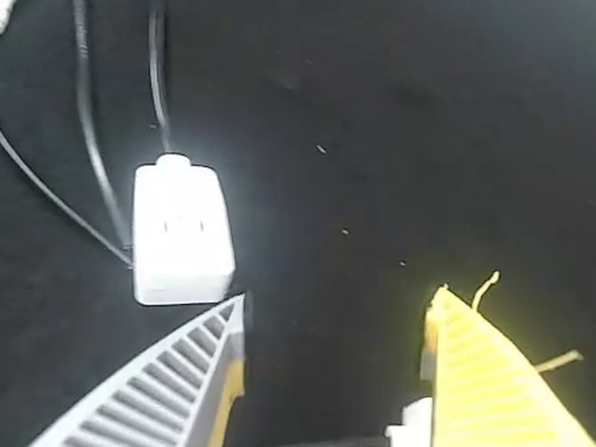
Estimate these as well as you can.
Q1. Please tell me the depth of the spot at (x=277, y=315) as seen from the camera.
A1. Approx. 21.5 centimeters.

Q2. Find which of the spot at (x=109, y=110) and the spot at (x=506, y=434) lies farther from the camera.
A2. The spot at (x=109, y=110).

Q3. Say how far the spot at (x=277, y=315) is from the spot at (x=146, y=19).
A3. Approx. 14.5 centimeters.

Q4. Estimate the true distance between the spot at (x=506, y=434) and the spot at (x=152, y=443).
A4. Approx. 4.9 centimeters.

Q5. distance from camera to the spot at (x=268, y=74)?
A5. Approx. 27.3 centimeters.

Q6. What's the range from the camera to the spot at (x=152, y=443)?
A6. Approx. 8.3 centimeters.

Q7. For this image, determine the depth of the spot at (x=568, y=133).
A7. Approx. 31.8 centimeters.

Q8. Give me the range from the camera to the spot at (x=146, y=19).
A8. Approx. 26.6 centimeters.

